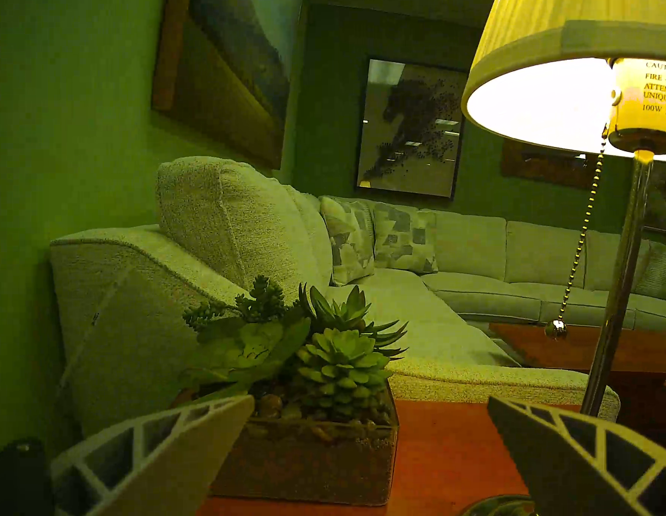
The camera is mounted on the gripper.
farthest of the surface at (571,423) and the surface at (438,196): the surface at (438,196)
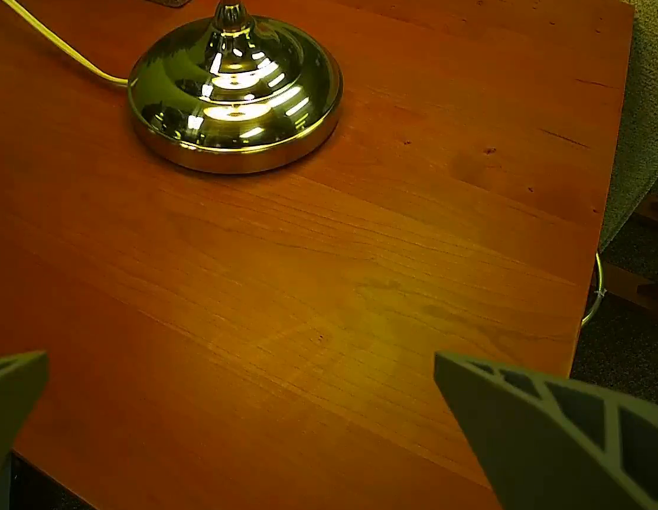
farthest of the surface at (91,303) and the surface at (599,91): the surface at (599,91)
